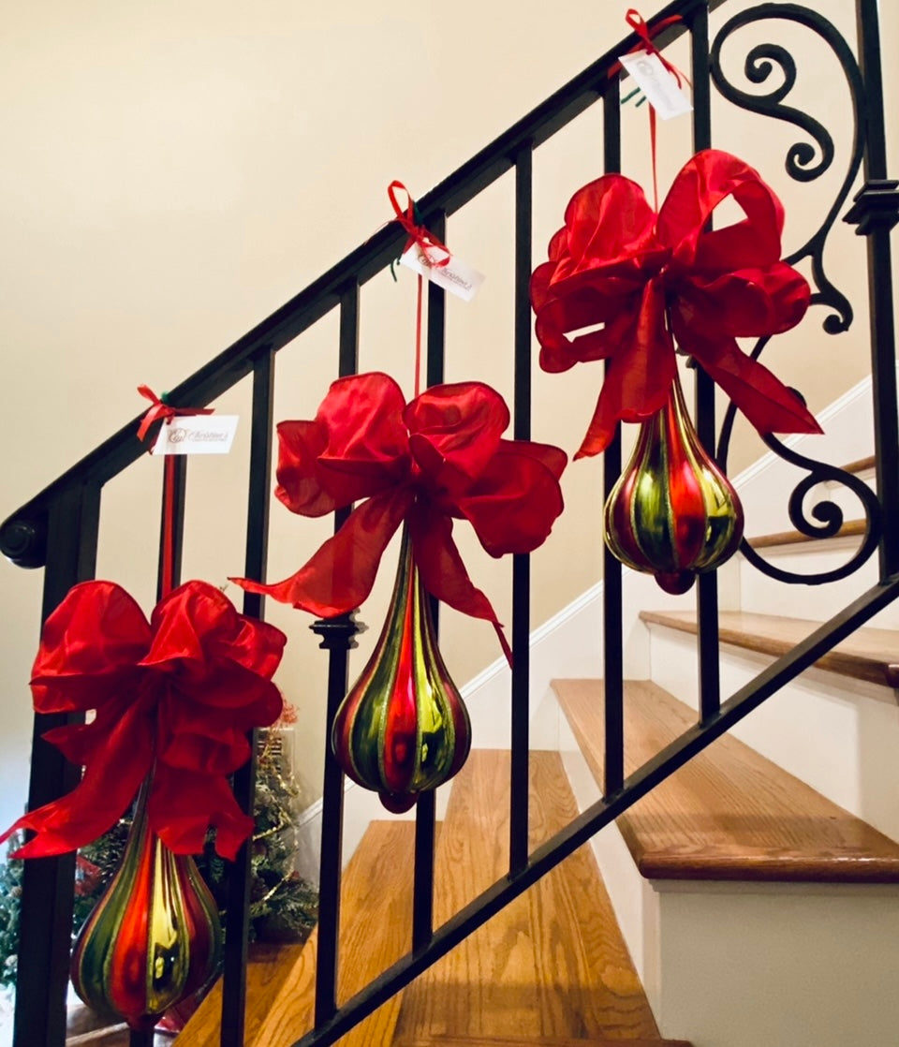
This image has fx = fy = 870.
Given the teardrop glass ornament at pixel column 402, row 703 and the black metal baluster at pixel column 337, row 690, the farther one from the lens is the black metal baluster.
Edge to edge, the ornament hanging from railing at pixel column 641, row 326 spans 259 mm.
The actual length of the black metal baluster at pixel column 337, row 690 is close to 853 mm.
